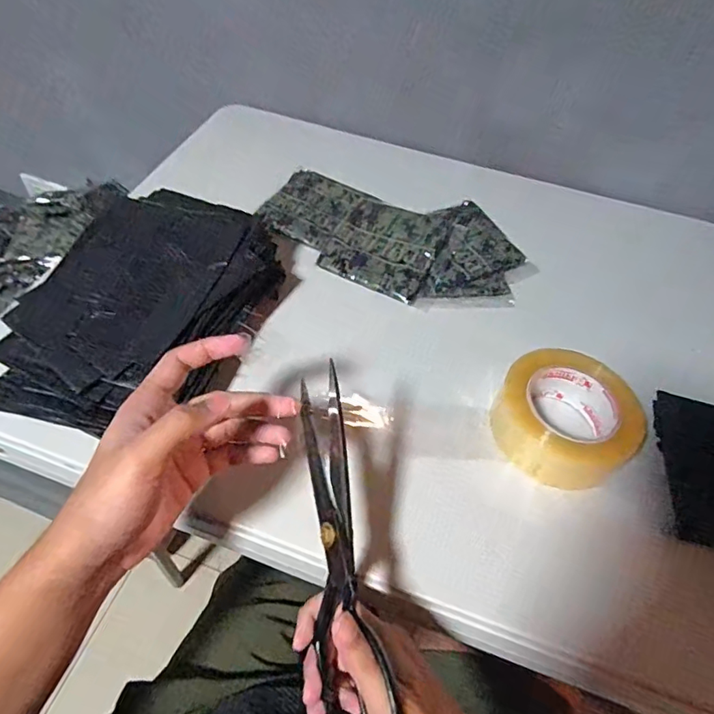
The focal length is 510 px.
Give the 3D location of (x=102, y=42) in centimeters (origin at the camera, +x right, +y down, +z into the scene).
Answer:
(-47.2, -58.4, 95.4)

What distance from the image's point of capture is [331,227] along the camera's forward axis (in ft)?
2.084

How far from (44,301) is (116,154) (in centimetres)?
79.4

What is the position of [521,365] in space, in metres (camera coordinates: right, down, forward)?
(0.150, 0.007, 0.470)

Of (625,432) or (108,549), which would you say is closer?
(108,549)

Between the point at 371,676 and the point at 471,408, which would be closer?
the point at 371,676

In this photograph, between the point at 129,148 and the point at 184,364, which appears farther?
the point at 129,148

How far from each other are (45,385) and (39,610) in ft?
0.625

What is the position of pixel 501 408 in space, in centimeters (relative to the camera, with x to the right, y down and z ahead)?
(13.4, 4.7, 47.6)

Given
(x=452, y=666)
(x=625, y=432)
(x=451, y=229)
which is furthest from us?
(x=451, y=229)

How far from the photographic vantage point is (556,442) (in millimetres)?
446

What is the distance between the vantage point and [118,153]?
43.56 inches

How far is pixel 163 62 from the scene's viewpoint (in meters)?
0.998

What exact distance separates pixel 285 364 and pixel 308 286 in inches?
4.05

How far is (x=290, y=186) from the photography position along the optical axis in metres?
0.669

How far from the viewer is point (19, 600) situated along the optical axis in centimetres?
28.0

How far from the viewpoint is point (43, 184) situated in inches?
43.27

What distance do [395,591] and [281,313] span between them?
29.4cm

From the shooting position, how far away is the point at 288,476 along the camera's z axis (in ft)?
1.438

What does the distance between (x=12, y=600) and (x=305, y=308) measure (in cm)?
35.5

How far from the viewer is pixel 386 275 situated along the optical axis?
23.02 inches

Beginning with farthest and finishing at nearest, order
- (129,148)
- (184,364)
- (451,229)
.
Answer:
(129,148)
(451,229)
(184,364)

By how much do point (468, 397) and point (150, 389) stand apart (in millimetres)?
304
